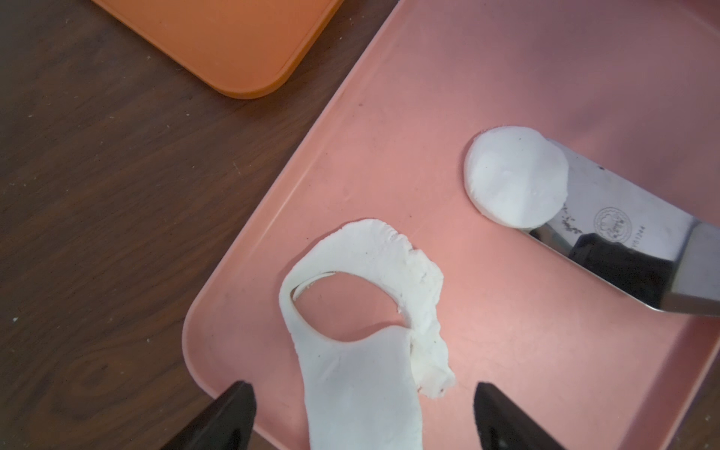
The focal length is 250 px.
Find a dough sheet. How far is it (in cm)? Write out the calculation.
Location: (350, 249)
Edges: (294, 345), (439, 329)
Size in pixels = sqrt((439 - 294)^2 + (345 - 329)^2) = 146 px
True size ≈ 9.0 cm
Distance from the camera = focal length * true size / size in pixels = 250 * 9.0 / 146 = 15.4 cm
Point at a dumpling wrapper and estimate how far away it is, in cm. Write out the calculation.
Location: (514, 177)
Edges: (463, 172), (567, 182)
Size in pixels = sqrt((567 - 463)^2 + (182 - 172)^2) = 104 px
True size ≈ 6.4 cm
Distance from the camera = focal length * true size / size in pixels = 250 * 6.4 / 104 = 15.4 cm
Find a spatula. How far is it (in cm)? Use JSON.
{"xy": [623, 241], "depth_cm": 15.8}
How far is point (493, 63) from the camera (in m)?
0.177
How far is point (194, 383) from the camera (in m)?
0.155
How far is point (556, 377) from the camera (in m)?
0.158
